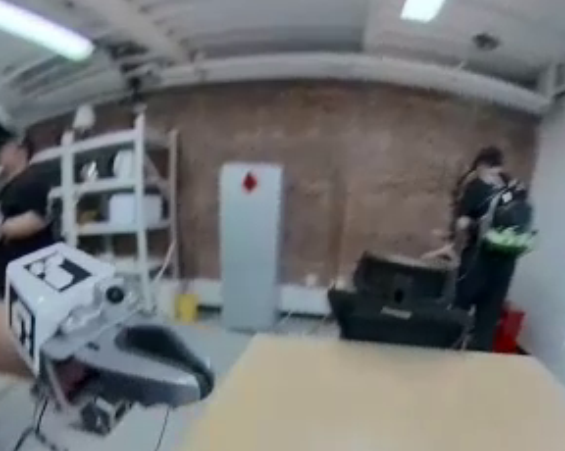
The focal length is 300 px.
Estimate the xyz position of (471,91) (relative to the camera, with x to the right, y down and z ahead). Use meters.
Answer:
(1.725, -1.405, 2.611)

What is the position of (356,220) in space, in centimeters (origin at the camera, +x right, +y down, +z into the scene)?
(75.1, -6.9, 308.5)

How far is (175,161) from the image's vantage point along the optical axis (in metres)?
3.34

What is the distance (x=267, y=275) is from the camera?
2718 mm

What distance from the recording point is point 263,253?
2705 mm

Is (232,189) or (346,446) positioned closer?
(346,446)

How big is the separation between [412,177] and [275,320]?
79.57 inches

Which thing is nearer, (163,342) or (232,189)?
(163,342)

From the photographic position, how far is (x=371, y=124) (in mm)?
3013

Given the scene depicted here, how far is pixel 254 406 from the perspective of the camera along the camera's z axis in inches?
23.01

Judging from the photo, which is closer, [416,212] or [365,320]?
[365,320]

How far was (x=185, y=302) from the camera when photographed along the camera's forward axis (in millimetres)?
2991

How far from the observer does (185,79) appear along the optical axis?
3129 millimetres

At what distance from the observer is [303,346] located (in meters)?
0.89

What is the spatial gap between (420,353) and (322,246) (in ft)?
7.66

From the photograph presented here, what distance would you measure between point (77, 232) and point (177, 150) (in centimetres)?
137.0

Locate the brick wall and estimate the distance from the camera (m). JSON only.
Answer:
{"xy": [405, 193], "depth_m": 2.982}

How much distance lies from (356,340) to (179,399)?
0.94m
